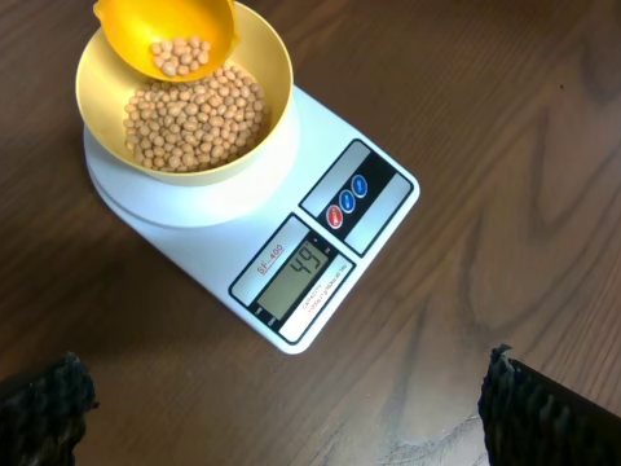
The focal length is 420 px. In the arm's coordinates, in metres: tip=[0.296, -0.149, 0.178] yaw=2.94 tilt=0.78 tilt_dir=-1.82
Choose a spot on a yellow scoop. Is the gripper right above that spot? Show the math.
Yellow scoop: pixel (164, 33)
Going straight down, the gripper lands at: (274, 378)
Gap right in the picture ≈ -0.074 m
Gap up in the picture ≈ 0.201 m
Picture right, in the arm's axes = (cos(yaw), sin(yaw)) = (cos(2.94), sin(2.94)) = (-0.980, 0.200)
Picture up, in the arm's axes = (-sin(yaw), cos(yaw)) = (-0.200, -0.980)
Move = gap right · picture right + gap up · picture up = -0.074 · (-0.980, 0.200) + 0.201 · (-0.200, -0.980) = (0.032, -0.212) m
New position = tip + move = (0.296, -0.149) + (0.032, -0.212) = (0.328, -0.361) m
Distance to move = √(0.032² + (-0.212)²) = 0.214 m
Lined up (within 0.02 m)? 0.214 ≥ 0.02, so no
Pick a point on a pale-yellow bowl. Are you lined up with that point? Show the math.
Pale-yellow bowl: pixel (268, 78)
Going straight down, the gripper lands at: (274, 378)
Gap right in the picture ≈ -0.009 m
Gap up in the picture ≈ 0.179 m
Picture right, in the arm's axes = (cos(yaw), sin(yaw)) = (cos(2.94), sin(2.94)) = (-0.980, 0.200)
Picture up, in the arm's axes = (-sin(yaw), cos(yaw)) = (-0.200, -0.980)
Move = gap right · picture right + gap up · picture up = -0.009 · (-0.980, 0.200) + 0.179 · (-0.200, -0.980) = (-0.027, -0.177) m
New position = tip + move = (0.296, -0.149) + (-0.027, -0.177) = (0.269, -0.326) m
Distance to move = √((-0.027)² + (-0.177)²) = 0.179 m
Lined up (within 0.02 m)? 0.179 ≥ 0.02, so no
